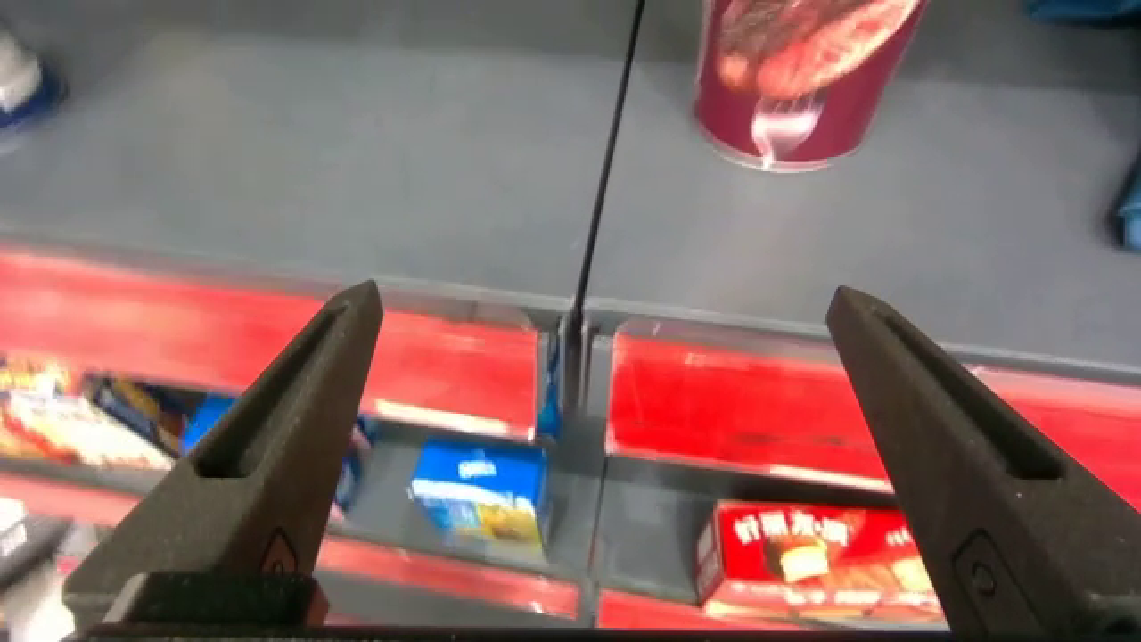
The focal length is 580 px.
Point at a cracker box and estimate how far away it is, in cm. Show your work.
Location: (476, 489)
Endpoints: (410, 490), (543, 499)
Size in pixels = √((543 - 410)² + (499 - 490)²) = 133 px
True size ≈ 10.7 cm
Distance = focal length × true size / size in pixels = 580 × 10.7 / 133 = 46.7 cm
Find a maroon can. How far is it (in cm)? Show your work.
Location: (803, 56)
Endpoints: (697, 86), (885, 86)
Size in pixels = 885 - 697 = 188 px
True size ≈ 6.5 cm
Distance = focal length × true size / size in pixels = 580 × 6.5 / 188 = 20.1 cm
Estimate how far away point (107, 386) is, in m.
0.502
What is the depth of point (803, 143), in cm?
21.3
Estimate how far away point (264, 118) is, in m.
0.254
